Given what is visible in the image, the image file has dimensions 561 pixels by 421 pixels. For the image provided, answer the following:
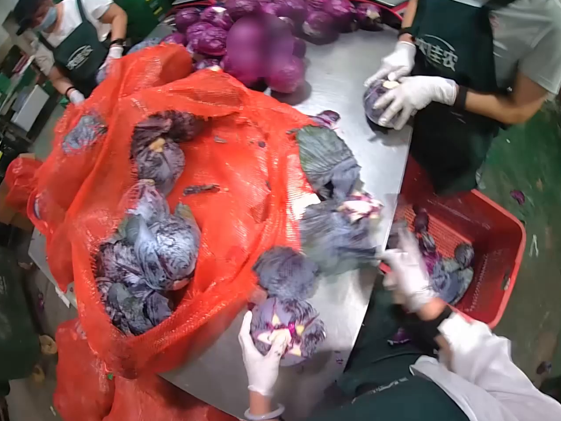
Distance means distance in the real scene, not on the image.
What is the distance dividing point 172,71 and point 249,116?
0.260 m

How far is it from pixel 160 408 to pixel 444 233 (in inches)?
50.93

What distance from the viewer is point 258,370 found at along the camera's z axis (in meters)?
0.392

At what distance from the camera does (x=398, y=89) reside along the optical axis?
1.711 feet

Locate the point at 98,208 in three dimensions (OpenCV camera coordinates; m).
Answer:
(-0.440, -0.012, 0.544)

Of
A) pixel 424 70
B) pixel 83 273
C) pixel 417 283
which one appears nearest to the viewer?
pixel 417 283

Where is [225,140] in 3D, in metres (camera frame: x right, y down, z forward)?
(-0.151, -0.192, 0.712)

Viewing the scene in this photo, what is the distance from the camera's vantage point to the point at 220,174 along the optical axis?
676 mm

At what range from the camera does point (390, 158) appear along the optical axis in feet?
2.020

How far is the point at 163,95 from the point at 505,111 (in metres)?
0.768

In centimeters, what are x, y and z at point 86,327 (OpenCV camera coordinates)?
(-46.6, 25.9, 47.0)

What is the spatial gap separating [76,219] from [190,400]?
637mm

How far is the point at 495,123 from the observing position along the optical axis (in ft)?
1.719

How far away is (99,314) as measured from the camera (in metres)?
0.459

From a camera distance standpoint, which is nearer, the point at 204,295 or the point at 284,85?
the point at 204,295

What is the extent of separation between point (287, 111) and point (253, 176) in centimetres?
18.7

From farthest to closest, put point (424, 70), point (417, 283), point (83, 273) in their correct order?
point (424, 70) → point (83, 273) → point (417, 283)

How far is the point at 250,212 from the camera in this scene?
0.618 m

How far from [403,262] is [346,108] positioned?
0.447 meters

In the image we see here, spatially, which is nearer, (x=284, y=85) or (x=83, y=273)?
(x=83, y=273)

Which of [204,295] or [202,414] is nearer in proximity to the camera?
[204,295]

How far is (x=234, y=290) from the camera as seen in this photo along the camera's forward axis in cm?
53.6

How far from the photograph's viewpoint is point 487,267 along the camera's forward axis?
2.746ft
